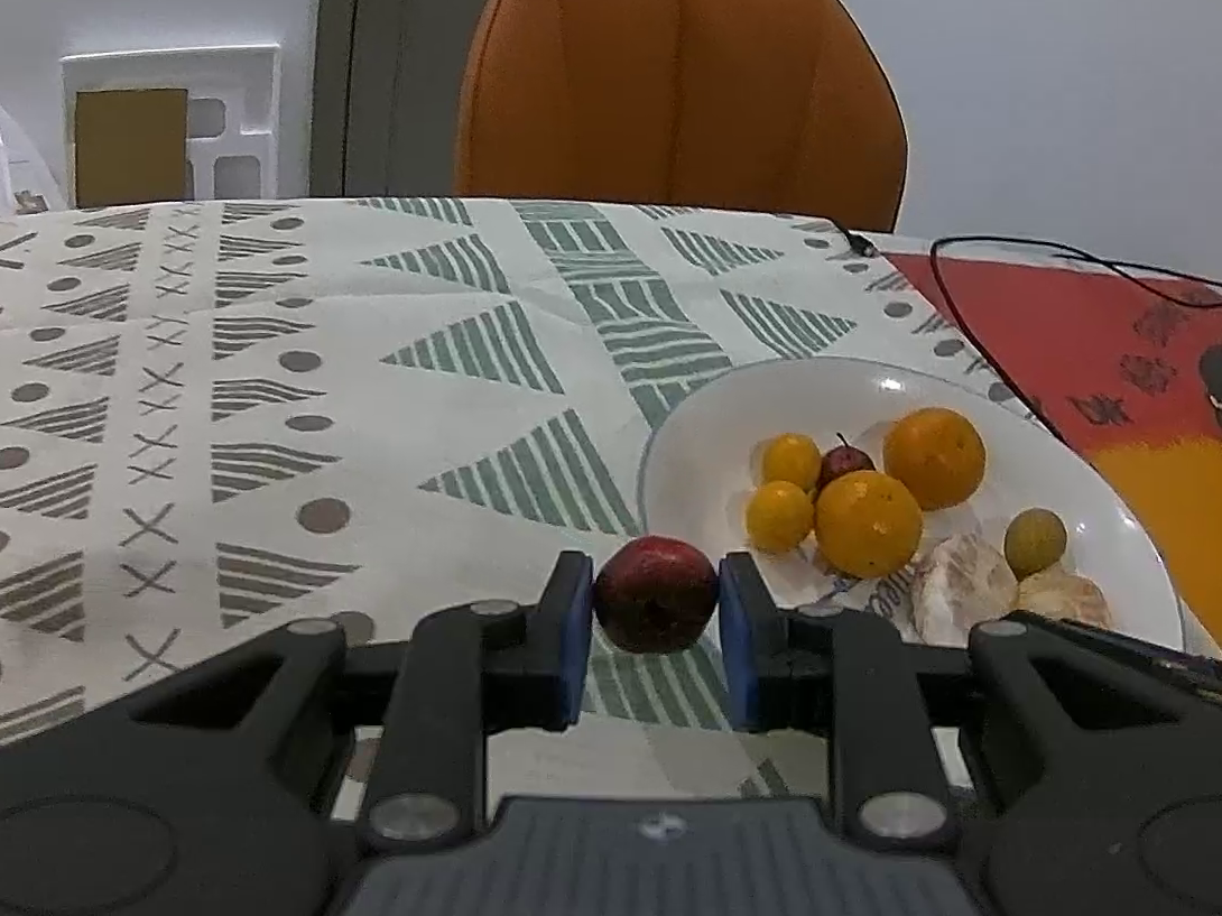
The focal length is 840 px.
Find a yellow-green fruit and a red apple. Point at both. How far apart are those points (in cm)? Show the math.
Yellow-green fruit: pixel (1038, 534), depth: about 29.8 cm
Red apple: pixel (658, 584), depth: about 13.4 cm
Difference across the image: about 15.0 cm
Depth difference = 29.8 - 13.4 = 16.4 cm
Straight-line distance = sqrt(difference across the image^2 + depth difference^2) = sqrt(15.0^2 + 16.4^2) = 22.2 cm
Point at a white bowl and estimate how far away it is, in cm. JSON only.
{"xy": [696, 478], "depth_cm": 28.9}
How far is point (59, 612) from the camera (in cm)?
20.2
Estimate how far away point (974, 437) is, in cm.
31.9
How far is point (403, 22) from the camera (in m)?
1.47
